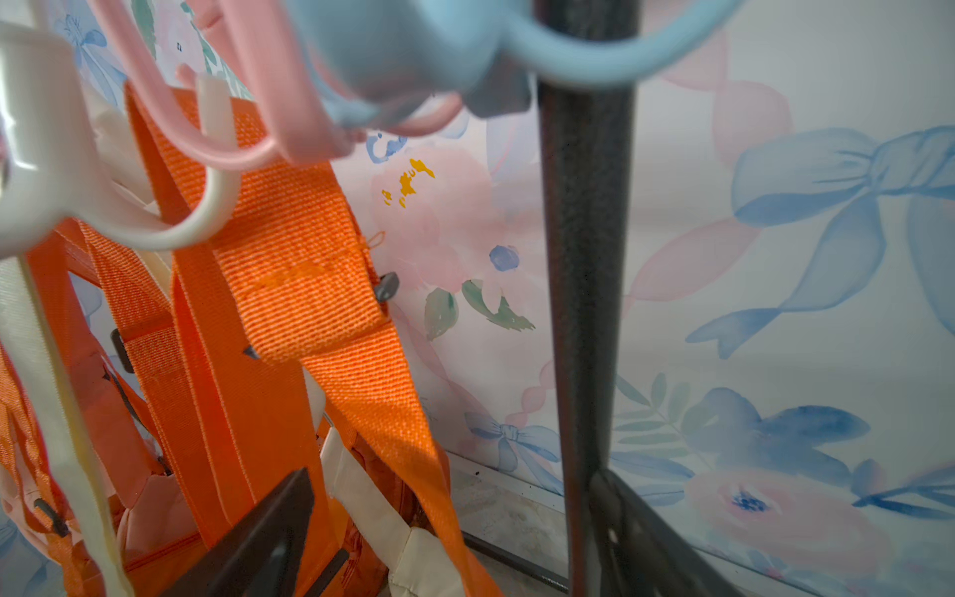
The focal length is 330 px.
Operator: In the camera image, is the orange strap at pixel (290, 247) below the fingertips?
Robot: no
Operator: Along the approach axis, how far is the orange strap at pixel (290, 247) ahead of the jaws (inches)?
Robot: 1.0
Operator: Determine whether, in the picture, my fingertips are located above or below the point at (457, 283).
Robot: below
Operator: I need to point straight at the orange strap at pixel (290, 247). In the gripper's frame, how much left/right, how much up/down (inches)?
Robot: 1.9 to the left; 2.3 up
